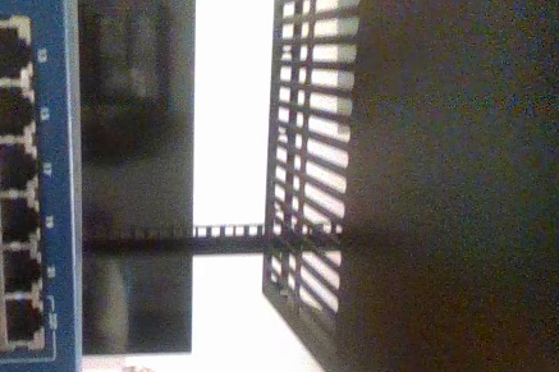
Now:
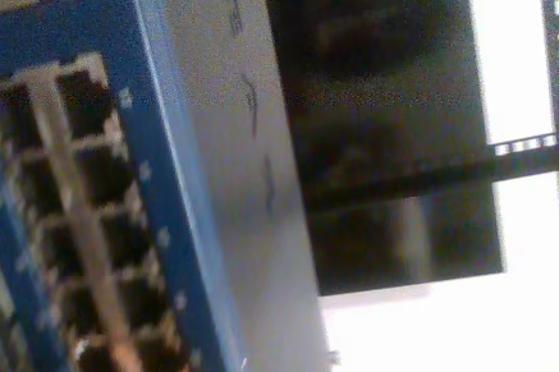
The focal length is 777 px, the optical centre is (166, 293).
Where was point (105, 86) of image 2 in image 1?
[28, 43]
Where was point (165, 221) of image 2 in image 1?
[51, 157]
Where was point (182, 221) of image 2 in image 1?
[64, 159]
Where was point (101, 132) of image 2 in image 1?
[17, 77]
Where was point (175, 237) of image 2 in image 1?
[57, 171]
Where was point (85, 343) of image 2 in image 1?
out of view
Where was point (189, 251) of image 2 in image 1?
[65, 183]
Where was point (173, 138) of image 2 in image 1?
[70, 95]
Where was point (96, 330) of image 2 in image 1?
out of view
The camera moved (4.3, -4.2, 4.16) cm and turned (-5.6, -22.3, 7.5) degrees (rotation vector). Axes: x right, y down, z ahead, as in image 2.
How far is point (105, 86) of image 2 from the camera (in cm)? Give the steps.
In image 1: (28, 43)
Lens distortion: small
Corrected for the turn = (28, 43) rotated by (5.6, 22.3, -7.5) degrees = (296, -43)
Shift in x = 296 − 105 = 191 px
Pixels from centre = 296 − 166 = 130 px
Depth = (focal length × move right − pixels from centre × move ahead) ÷ shift = (777 × 4.3 − 130 × 4.16) ÷ 191 = (3341.1 − 540.8) ÷ 191 = 2800.3 ÷ 191 = 14.7 cm
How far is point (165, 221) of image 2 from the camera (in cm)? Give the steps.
In image 1: (51, 157)
Lens distortion: small
Corrected for the turn = (51, 157) rotated by (5.6, 22.3, -7.5) degrees = (335, 70)
Shift in x = 335 − 165 = 170 px
Pixels from centre = 335 − 166 = 169 px
Depth = (focal length × move right − pixels from centre × move ahead) ÷ shift = (777 × 4.3 − 169 × 4.16) ÷ 170 = (3341.1 − 703.04) ÷ 170 = 2638.06 ÷ 170 = 15.5 cm
